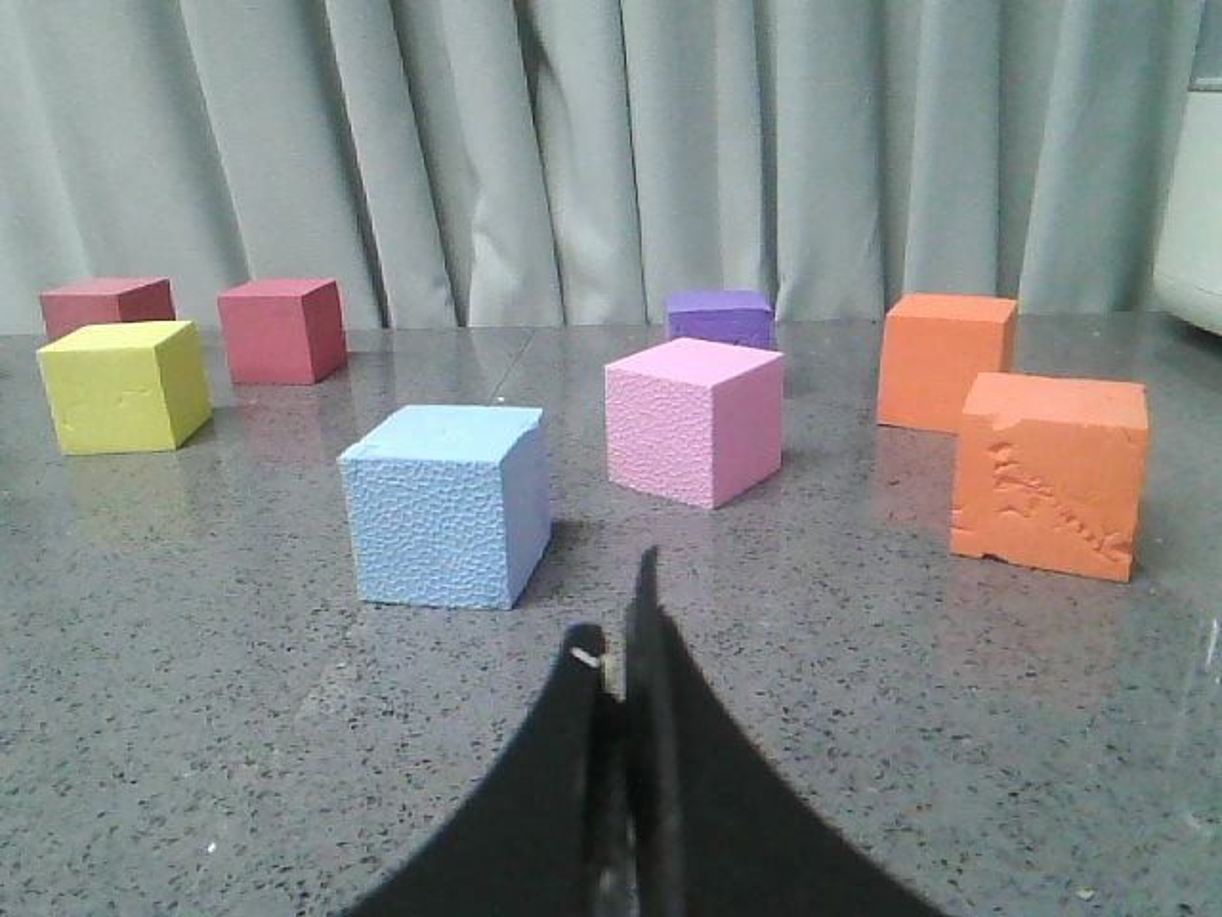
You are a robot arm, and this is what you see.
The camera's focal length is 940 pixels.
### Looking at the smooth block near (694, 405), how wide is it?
8.4 cm, roughly.

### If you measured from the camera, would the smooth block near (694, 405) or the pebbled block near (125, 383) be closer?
The smooth block is in front.

